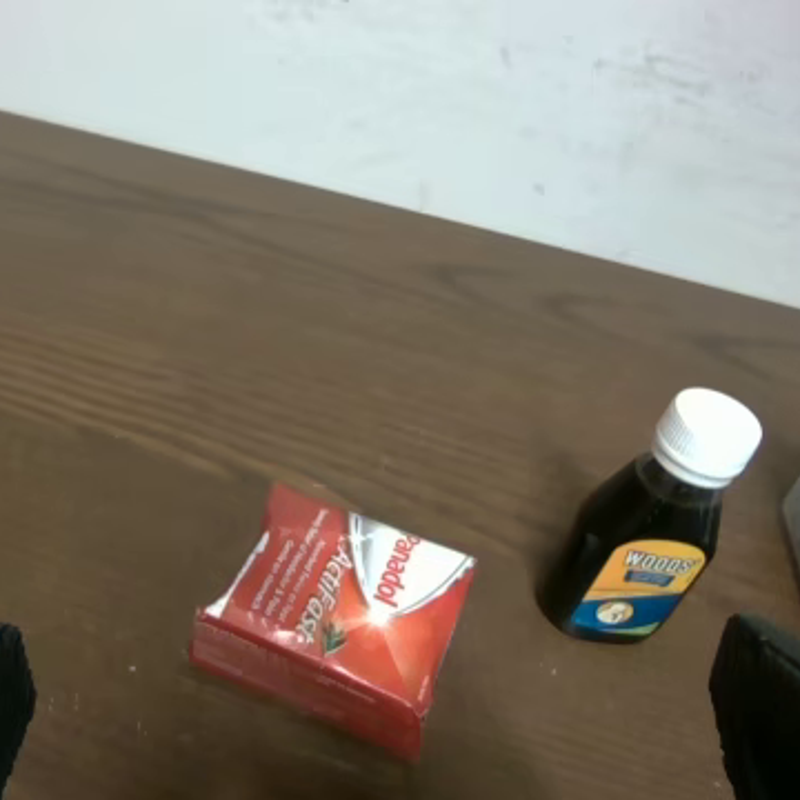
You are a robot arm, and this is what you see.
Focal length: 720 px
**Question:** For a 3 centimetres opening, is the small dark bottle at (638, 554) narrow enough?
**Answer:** no

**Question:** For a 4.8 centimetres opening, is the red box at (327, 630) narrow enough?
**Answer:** no

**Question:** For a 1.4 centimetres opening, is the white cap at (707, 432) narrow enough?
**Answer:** no

